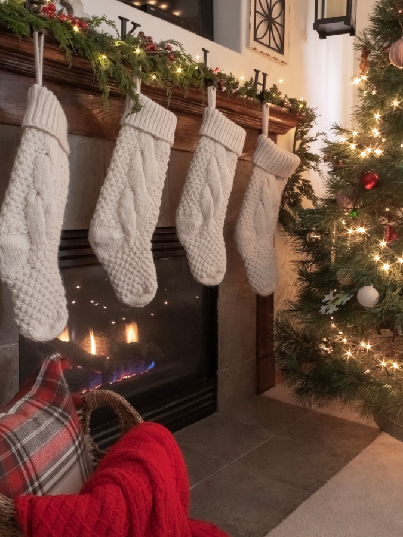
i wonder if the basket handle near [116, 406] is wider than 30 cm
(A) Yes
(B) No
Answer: B
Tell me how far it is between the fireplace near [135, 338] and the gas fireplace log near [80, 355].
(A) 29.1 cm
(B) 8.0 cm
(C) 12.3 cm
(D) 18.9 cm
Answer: D
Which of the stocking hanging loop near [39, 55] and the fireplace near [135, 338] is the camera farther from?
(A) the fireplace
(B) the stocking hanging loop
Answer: A
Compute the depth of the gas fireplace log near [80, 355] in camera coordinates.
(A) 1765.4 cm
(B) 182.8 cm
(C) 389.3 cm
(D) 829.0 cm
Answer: B
